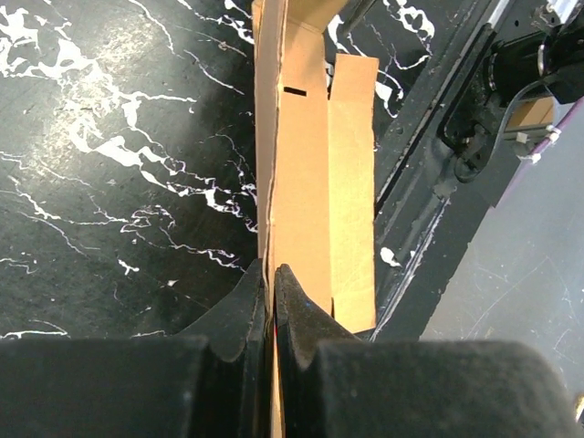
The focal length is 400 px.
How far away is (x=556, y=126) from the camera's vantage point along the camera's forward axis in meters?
0.46

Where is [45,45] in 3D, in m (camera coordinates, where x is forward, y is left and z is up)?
(0.254, 0.164, 0.115)

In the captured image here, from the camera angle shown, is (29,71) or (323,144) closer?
(29,71)

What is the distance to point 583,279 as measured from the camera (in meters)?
0.52

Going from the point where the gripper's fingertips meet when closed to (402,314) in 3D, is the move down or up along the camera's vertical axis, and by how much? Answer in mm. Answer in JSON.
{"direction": "down", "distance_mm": 77}

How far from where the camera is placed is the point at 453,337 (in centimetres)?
43.3

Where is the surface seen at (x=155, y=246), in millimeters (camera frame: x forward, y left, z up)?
(295, 104, -21)

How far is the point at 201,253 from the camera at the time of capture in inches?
12.23

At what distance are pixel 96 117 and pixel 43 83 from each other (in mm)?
38

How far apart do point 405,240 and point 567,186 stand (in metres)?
0.25

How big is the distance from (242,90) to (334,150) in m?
0.09

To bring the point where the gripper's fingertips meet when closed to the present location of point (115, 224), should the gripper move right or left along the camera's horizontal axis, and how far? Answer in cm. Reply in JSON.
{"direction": "left", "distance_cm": 12.1}

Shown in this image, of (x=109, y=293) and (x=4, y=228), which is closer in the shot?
(x=4, y=228)

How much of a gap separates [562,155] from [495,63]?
16.7 cm

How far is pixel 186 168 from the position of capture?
0.984ft

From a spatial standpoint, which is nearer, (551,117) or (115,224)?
(115,224)

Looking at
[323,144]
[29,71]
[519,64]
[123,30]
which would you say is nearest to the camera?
[29,71]

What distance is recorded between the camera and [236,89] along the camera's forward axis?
12.18 inches

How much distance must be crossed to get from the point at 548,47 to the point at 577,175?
0.744 feet

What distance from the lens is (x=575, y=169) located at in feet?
1.62

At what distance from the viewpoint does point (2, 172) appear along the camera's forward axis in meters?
0.25

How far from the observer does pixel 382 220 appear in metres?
0.39

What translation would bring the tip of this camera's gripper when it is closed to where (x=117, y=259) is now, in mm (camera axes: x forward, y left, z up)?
(136, 121, -11)

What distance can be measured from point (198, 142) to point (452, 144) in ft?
0.84

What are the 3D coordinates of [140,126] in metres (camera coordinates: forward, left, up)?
(0.283, 0.110, 0.067)

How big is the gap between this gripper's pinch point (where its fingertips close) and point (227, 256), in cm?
17.7

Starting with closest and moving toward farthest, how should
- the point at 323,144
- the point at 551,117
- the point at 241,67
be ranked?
1. the point at 241,67
2. the point at 323,144
3. the point at 551,117
